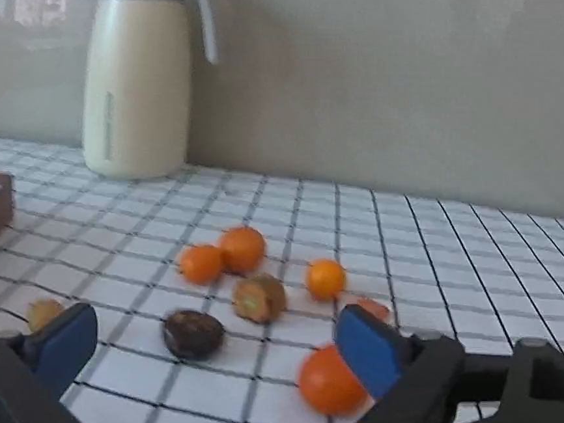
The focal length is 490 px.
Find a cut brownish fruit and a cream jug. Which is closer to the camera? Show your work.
Cut brownish fruit: pixel (259, 297), depth ≈ 33.0 cm
Cream jug: pixel (138, 79), depth ≈ 54.7 cm
Comparison: 33.0 < 54.7
Answer: cut brownish fruit
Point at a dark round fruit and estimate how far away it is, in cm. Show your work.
Position in the image: (193, 333)
Opposite edges: (163, 337), (224, 333)
Span in the image = √((224 - 163)² + (337 - 333)²) = 61 px
Physical span ≈ 3.8 cm
Depth = focal length · physical span / span in the image = 490 · 3.8 / 61 = 30.5 cm
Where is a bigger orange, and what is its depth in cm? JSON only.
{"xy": [330, 381], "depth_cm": 24.3}
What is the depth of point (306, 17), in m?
0.60
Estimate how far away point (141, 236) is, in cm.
45.3
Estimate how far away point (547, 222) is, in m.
0.57
